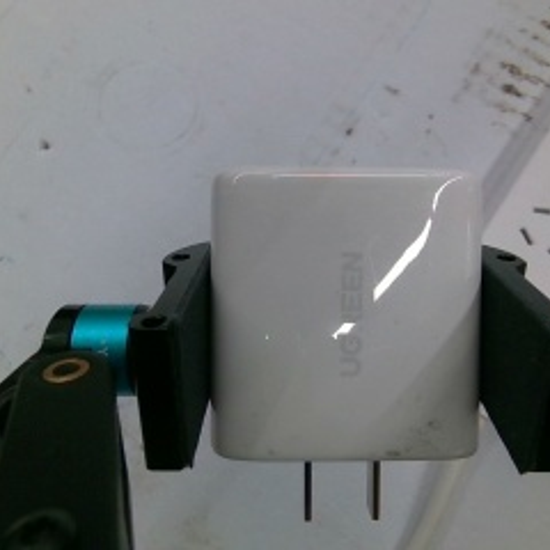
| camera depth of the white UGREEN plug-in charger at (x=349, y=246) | 9.3 cm |
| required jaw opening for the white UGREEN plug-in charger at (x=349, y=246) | 5.0 cm |
